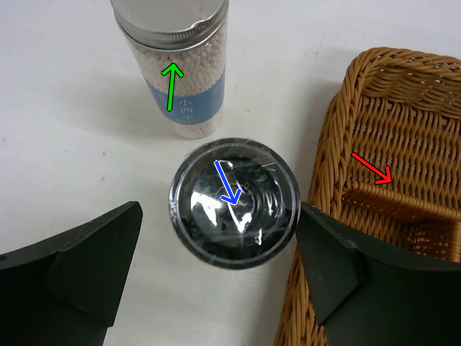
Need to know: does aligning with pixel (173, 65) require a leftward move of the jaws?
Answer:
Yep
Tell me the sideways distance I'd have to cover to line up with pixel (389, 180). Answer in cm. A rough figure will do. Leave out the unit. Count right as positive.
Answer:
+16
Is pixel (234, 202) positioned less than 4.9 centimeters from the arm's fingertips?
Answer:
Yep
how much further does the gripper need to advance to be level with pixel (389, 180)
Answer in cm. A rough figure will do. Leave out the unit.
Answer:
8
